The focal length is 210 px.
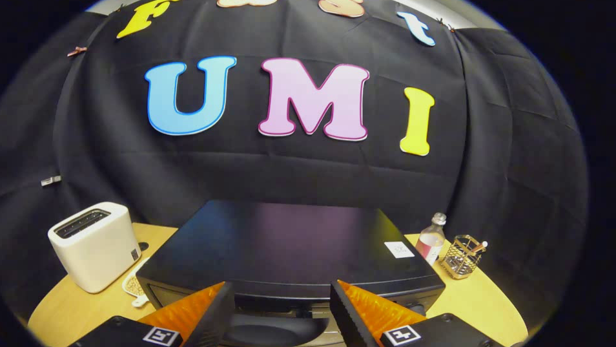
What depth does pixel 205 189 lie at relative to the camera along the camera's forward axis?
651mm

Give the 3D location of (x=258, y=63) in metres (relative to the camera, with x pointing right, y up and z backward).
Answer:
(-0.149, 0.433, -0.611)

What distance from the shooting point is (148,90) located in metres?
0.53

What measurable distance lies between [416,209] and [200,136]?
0.93 metres

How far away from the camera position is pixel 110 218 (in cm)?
28.3

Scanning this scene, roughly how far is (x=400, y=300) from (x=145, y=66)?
97.3 cm

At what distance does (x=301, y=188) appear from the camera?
0.72 metres

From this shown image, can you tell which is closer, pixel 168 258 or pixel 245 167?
pixel 168 258

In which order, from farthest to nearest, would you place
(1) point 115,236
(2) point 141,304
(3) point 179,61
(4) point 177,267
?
(3) point 179,61 > (1) point 115,236 > (2) point 141,304 > (4) point 177,267

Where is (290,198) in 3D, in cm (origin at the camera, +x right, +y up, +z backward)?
(-6.1, -9.9, -72.1)

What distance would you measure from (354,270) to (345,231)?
0.288 ft

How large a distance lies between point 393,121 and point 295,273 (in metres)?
0.75

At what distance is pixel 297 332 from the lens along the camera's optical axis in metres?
0.12

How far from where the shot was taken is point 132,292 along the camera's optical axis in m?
0.24

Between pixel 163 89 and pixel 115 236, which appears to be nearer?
pixel 115 236

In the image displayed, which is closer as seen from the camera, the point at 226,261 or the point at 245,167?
the point at 226,261

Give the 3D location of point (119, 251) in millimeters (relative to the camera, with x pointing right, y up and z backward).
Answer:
(-409, -181, -292)

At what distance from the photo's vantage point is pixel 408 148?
0.79 metres

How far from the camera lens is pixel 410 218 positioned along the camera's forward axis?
858 mm

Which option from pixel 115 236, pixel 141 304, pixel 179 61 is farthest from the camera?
pixel 179 61

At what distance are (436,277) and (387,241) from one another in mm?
91

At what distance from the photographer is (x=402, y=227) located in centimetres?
85.8

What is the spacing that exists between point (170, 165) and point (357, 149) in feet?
2.14
